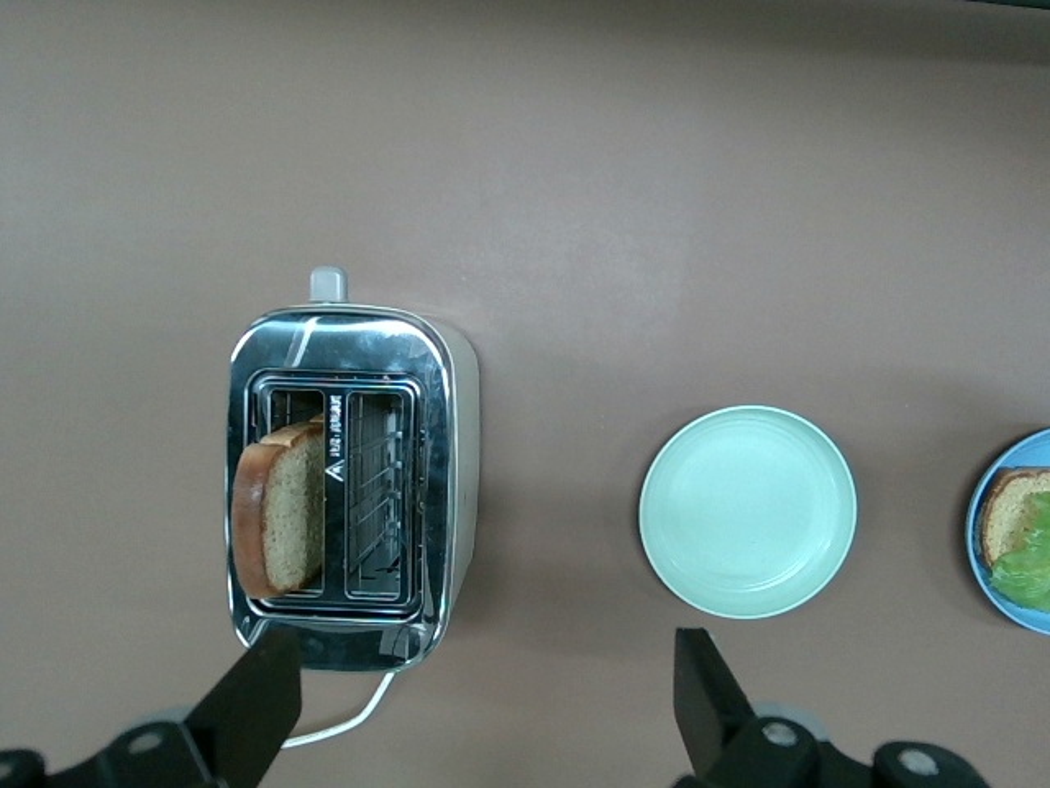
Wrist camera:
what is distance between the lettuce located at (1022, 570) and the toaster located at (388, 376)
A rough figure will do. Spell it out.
Five hundred eighty-nine millimetres.
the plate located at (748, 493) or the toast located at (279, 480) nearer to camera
The toast.
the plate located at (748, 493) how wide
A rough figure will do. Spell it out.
One hundred ninety-six millimetres.
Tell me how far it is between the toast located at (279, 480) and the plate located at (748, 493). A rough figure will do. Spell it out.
Four hundred eleven millimetres.
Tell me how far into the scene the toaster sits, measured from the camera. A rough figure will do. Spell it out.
Four hundred nine millimetres.
